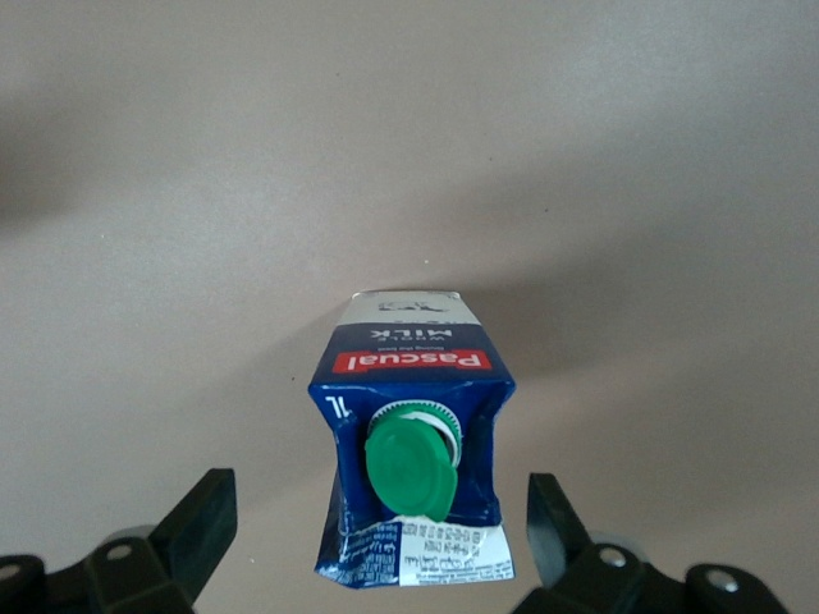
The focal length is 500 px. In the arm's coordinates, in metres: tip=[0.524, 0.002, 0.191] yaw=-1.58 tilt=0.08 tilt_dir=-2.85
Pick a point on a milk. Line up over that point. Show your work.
Milk: at (410, 436)
Spot straight below the gripper: (382, 499)
Gap right in the image ≈ 0.010 m
Gap up in the image ≈ 0.025 m
Image right, in the arm's axes = (cos(yaw), sin(yaw)) = (cos(-1.58), sin(-1.58)) = (-0.009, -1.000)
Image up, in the arm's axes = (-sin(yaw), cos(yaw)) = (1.000, -0.009)
Move = gap right × image right + gap up × image up = 0.010 × (-0.009, -1.000) + 0.025 × (1.000, -0.009) = (0.025, -0.010) m
New position = tip + move = (0.524, 0.002) + (0.025, -0.010) = (0.549, -0.008) m
Length of the move = √(0.025² + (-0.010)²) = 0.027 m
Lined up before the move (within 0.02 m)? 0.027 ≥ 0.02, so no
